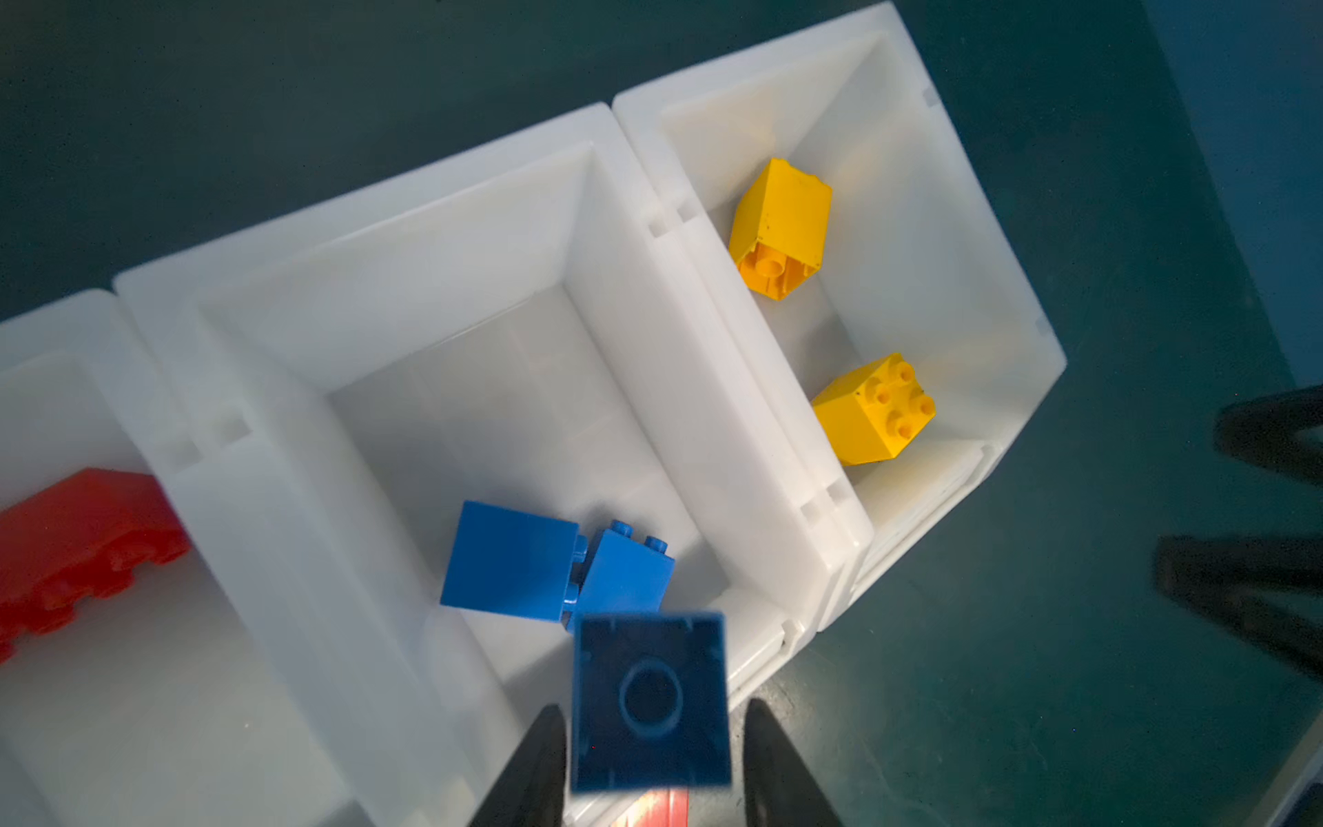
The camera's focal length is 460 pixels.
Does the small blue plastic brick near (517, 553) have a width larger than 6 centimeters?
no
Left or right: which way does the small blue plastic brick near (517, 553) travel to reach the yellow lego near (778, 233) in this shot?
right
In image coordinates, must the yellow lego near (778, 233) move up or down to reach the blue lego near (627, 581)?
down
